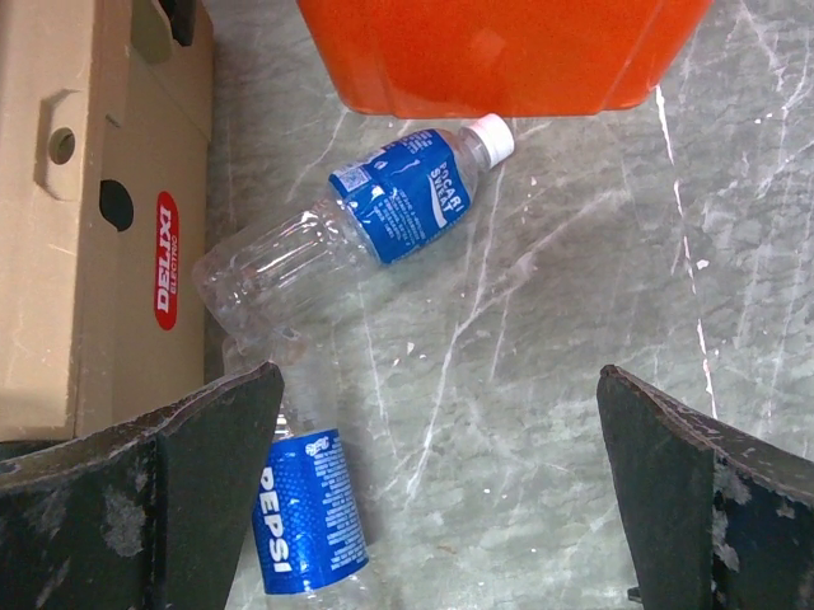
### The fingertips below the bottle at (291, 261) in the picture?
yes

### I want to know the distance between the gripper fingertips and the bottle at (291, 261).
7.5 inches

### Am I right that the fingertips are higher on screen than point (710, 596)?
yes

